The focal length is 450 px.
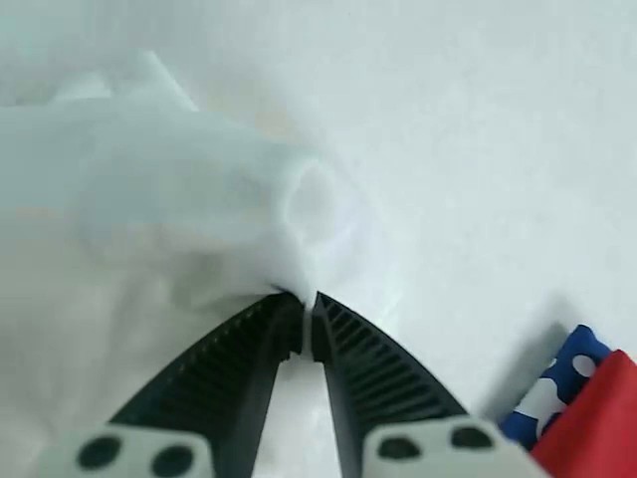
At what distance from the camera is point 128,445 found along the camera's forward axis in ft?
0.217

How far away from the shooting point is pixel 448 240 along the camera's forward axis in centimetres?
22.4

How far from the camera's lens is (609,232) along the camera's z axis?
0.783 ft

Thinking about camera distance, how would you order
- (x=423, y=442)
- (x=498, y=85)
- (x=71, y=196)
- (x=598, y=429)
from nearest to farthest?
(x=423, y=442)
(x=71, y=196)
(x=598, y=429)
(x=498, y=85)

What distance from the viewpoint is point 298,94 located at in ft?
0.698

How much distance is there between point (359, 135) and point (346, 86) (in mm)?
25

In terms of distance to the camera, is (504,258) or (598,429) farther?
(504,258)

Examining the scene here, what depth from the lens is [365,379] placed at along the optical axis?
87 mm

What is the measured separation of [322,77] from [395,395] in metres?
0.170

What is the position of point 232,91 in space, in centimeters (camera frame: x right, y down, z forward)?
(-4.4, -6.9, 20.8)

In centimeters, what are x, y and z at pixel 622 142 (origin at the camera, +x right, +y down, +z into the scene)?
(15.7, -5.1, 24.0)

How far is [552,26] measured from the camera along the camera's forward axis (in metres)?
0.234

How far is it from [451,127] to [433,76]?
0.027 meters

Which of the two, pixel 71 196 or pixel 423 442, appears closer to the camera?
pixel 423 442

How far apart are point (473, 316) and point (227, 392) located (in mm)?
171

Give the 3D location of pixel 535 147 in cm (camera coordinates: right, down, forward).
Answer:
(10.7, -4.7, 23.2)

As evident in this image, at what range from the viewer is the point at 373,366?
91 millimetres

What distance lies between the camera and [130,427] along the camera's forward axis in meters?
0.071

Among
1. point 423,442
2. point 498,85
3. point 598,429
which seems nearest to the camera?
point 423,442

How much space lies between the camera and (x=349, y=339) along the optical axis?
0.333 ft

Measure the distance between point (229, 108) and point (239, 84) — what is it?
0.012m

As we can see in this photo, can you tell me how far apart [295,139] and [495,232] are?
111 mm

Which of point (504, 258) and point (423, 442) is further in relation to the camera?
point (504, 258)
